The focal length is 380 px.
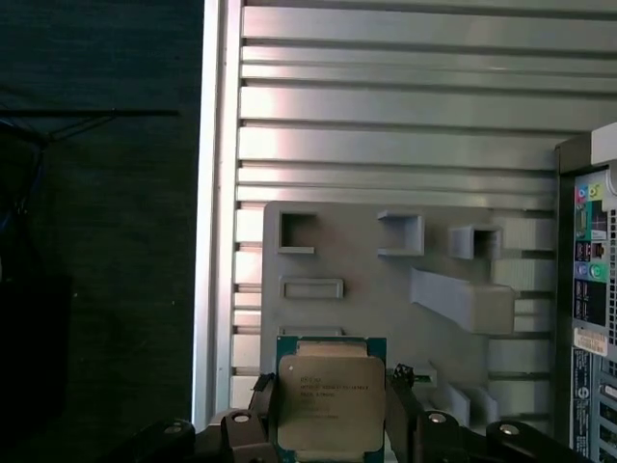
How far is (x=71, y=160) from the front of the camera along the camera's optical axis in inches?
47.52

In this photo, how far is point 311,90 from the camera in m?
0.370

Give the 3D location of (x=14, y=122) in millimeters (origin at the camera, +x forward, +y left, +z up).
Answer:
(1054, 817, 320)

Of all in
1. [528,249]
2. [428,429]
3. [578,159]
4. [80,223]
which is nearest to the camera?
[428,429]

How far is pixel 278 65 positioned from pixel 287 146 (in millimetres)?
80

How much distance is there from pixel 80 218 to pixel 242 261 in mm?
1064

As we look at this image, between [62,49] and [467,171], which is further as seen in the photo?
[62,49]

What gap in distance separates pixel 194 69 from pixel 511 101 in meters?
1.083

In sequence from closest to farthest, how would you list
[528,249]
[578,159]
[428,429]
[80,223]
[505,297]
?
[428,429] → [505,297] → [578,159] → [528,249] → [80,223]

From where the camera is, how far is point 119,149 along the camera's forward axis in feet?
3.958

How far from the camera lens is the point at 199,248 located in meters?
0.365

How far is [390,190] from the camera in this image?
14.59 inches

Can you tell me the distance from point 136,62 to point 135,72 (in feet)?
0.114

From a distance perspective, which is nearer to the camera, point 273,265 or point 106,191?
point 273,265

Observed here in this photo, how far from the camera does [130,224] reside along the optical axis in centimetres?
120.1

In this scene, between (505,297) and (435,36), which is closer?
(505,297)

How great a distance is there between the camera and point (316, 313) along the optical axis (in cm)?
35.9

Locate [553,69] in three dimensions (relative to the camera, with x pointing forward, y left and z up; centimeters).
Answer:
(37.2, -24.3, 16.4)

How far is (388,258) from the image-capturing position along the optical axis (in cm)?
36.2

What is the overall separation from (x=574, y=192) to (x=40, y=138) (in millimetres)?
1257

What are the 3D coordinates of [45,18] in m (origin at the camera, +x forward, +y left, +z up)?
(1.222, 0.846, 0.705)

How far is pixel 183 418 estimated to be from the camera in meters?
1.187

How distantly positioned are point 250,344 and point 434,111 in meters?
0.288
